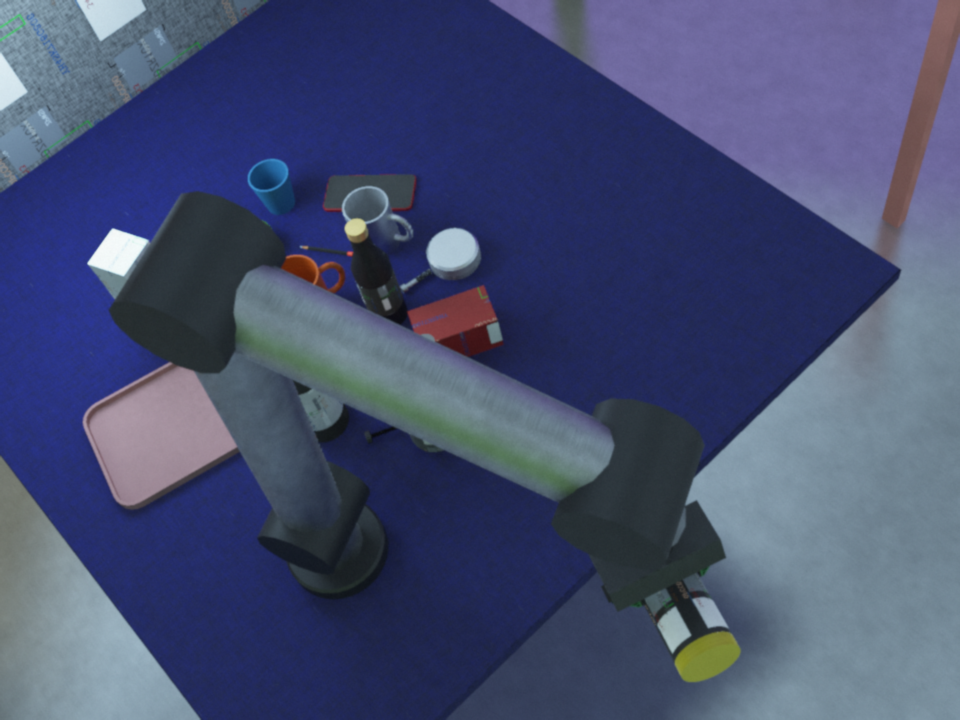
The estimated distance from the spot at pixel (336, 454) to the cup at (272, 185) is fifty-three centimetres.
Between the spot at pixel (151, 26) and the can at (453, 254), the more distant from the lens is the spot at pixel (151, 26).
From the lens, the phone at (390, 184) is about one hundred ninety-four centimetres away.
From the viewpoint of this photo, the bottle at (375, 275) is one hundred sixty-eight centimetres away.
The cup at (272, 185) is at a depth of one hundred ninety-six centimetres.
Of the spot at pixel (336, 454) and the spot at pixel (649, 488), the one nearer the lens is the spot at pixel (649, 488).
Of the spot at pixel (517, 255) and the spot at pixel (907, 629), the one with the larger depth is the spot at pixel (907, 629).
